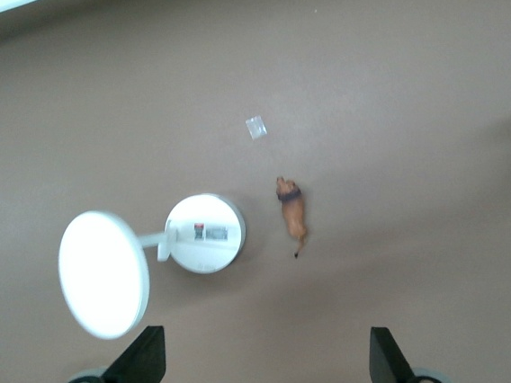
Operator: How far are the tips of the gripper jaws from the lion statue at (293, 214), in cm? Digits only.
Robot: 34.4
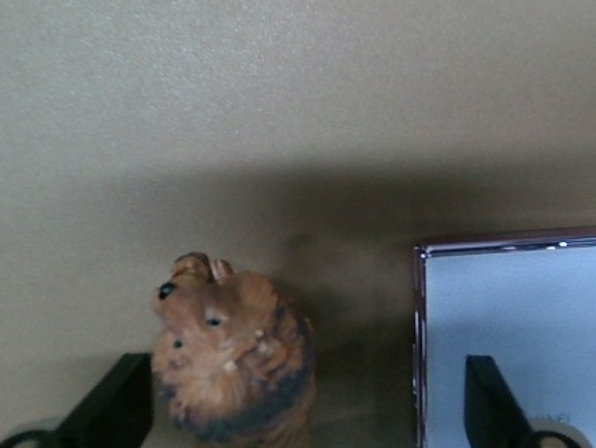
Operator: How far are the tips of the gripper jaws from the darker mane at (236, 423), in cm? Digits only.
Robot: 5.5
